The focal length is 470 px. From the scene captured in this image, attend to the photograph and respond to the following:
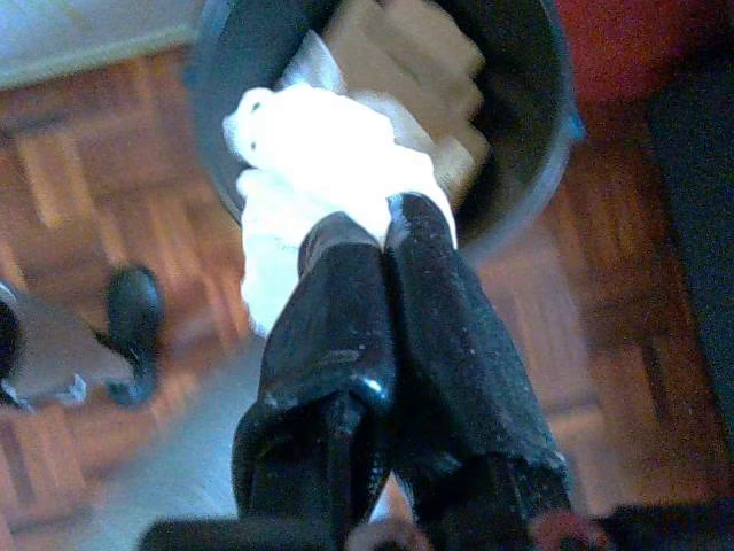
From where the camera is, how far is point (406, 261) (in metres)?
0.07

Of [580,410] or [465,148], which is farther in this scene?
[580,410]

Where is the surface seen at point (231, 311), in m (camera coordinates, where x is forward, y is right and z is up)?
(0.647, -0.190, -0.058)

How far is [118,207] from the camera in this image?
64.1 centimetres

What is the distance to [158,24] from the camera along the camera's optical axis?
22.97 inches

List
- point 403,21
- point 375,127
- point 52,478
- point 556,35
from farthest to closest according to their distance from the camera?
point 52,478 → point 403,21 → point 556,35 → point 375,127

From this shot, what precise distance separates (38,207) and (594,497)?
2.925ft

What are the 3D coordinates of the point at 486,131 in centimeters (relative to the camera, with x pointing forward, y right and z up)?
(48.6, 12.6, 14.5)

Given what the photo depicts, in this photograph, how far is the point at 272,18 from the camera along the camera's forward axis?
39.5 cm

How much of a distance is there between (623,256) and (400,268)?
0.69 m

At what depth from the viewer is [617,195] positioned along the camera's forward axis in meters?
0.65

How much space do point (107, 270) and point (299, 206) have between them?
2.133 ft

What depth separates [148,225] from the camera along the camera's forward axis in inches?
25.29

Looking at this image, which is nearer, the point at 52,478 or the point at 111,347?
the point at 111,347

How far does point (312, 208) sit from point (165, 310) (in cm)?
62.1

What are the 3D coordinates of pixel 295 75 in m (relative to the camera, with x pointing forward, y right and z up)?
(0.463, -0.072, 0.195)

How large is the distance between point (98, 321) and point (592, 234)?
2.323 ft

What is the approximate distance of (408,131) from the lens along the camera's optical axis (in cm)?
48.0

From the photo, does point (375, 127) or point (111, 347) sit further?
point (111, 347)

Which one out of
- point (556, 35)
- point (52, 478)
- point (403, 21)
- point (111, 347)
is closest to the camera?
point (556, 35)

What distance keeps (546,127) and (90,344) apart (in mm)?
496

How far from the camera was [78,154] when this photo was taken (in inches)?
25.02

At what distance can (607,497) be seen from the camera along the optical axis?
0.67 meters
